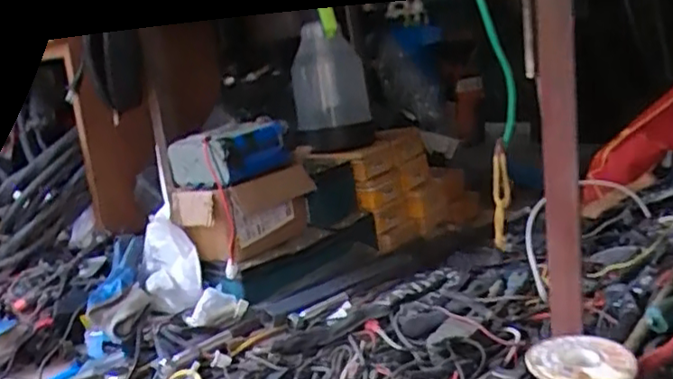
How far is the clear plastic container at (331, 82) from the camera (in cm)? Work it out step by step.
Endpoints: (317, 21), (317, 130)
Actual span ≈ 20.7 cm
Apparent span = 130 - 21 = 109 px
Focal length ≈ 640 px
Depth = focal length * actual span / apparent span = 640 * 20.7 / 109 = 121.5 cm
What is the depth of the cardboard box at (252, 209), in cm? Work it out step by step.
Endpoints: (171, 218), (315, 187)
Actual span ≈ 23.5 cm
Apparent span = sqrt((315 - 171)^2 + (218 - 187)^2) = 147 px
Depth = focal length * actual span / apparent span = 640 * 23.5 / 147 = 102.3 cm
